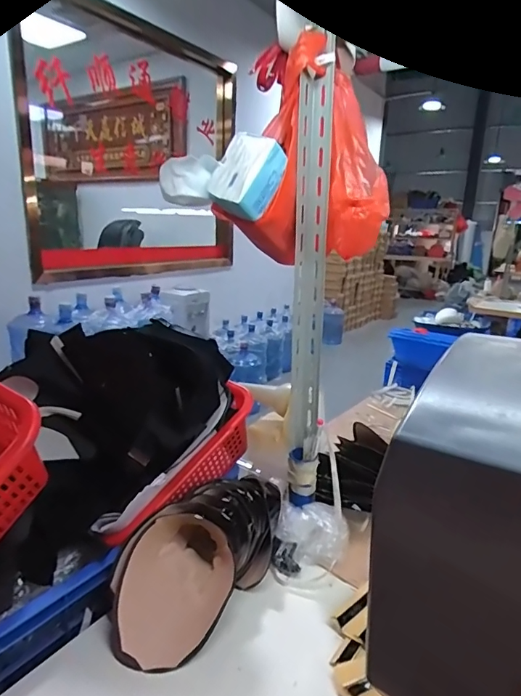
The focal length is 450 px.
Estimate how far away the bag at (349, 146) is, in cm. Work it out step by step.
Edge pixels: (293, 47), (293, 264)
Actual size ≈ 28.1 cm
Size in the image = 264 − 47 = 217 px
Depth = focal length × actual size / size in the image = 450 × 28.1 / 217 = 58.3 cm
